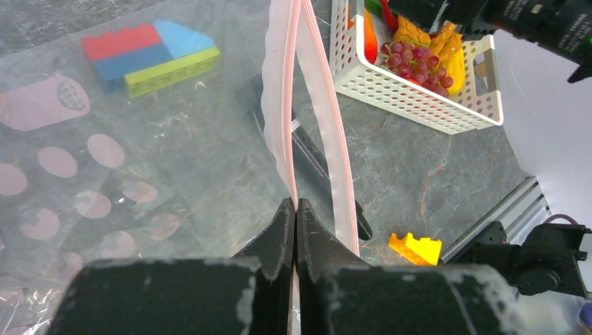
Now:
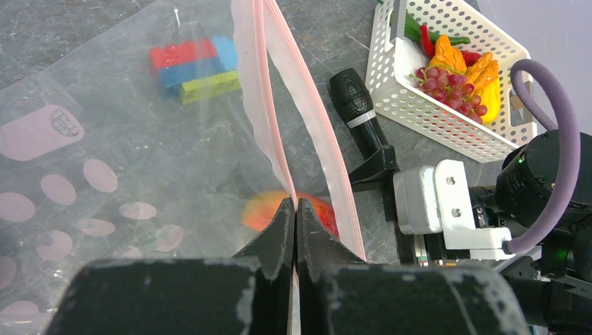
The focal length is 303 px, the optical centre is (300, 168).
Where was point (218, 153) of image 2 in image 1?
[176, 149]
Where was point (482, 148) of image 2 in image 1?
[450, 121]
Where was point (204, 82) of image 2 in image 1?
[150, 73]
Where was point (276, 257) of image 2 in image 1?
on the gripper
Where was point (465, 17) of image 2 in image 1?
out of view
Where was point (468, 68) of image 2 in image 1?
[432, 39]
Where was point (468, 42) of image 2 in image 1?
hidden
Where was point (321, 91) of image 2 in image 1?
hidden
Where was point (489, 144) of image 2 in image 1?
[456, 116]
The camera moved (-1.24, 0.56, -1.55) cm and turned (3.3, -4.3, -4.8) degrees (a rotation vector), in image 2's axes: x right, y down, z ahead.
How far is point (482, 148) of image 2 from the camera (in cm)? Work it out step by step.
Same point in image 1: (450, 121)
Lens distortion: small
With the camera's turn undone = (450, 121) rotated by (-3.3, 4.3, 4.8) degrees = (481, 151)
Parallax in y = 151 - 148 = 3 px, too small to triangulate
Depth by eye: about 46.9 cm
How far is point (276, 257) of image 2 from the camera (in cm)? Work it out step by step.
Same point in image 1: it moves with the camera, so can't triangulate
Depth by eye: about 8.0 cm
